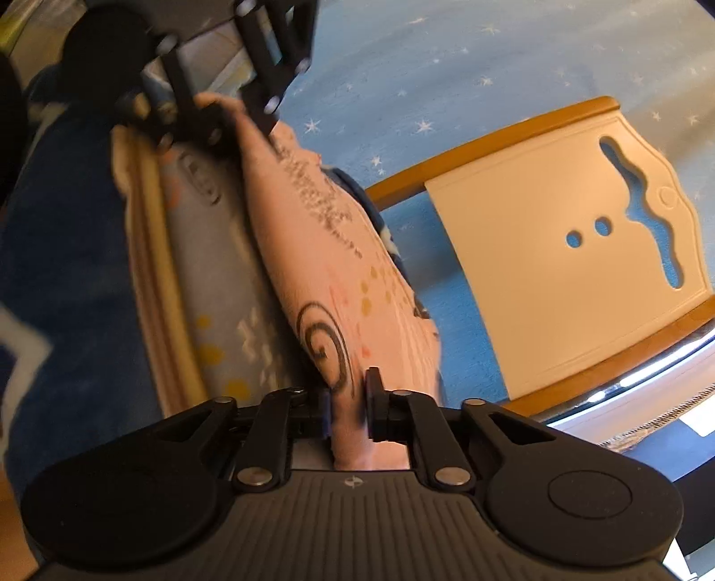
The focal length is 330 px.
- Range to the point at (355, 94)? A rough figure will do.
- about 50 centimetres
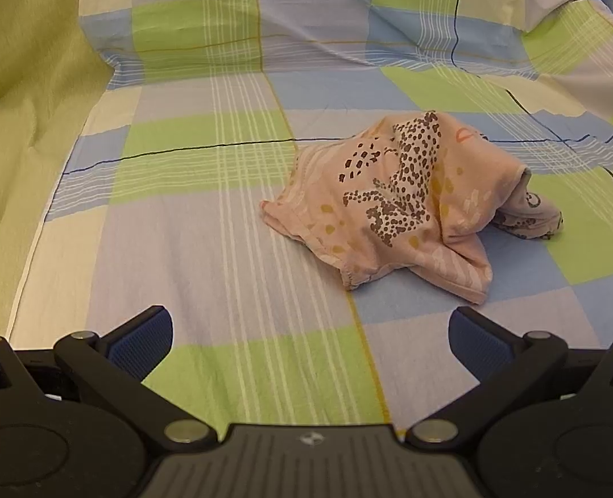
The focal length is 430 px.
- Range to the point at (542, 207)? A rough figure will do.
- about 29 centimetres
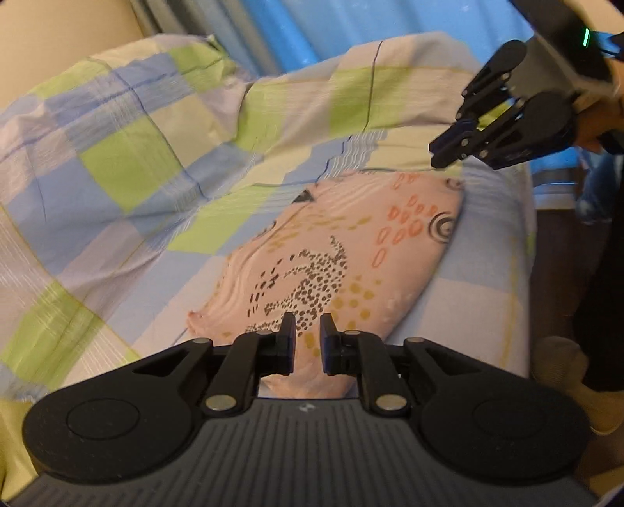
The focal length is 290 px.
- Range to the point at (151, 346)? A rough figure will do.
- about 29 centimetres
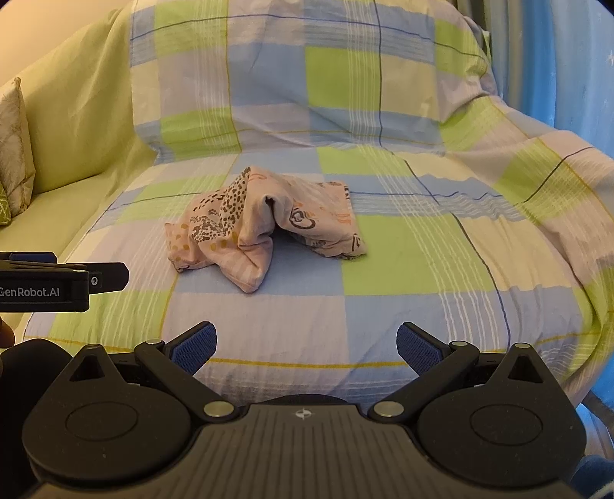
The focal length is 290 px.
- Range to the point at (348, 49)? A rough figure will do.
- about 50 centimetres
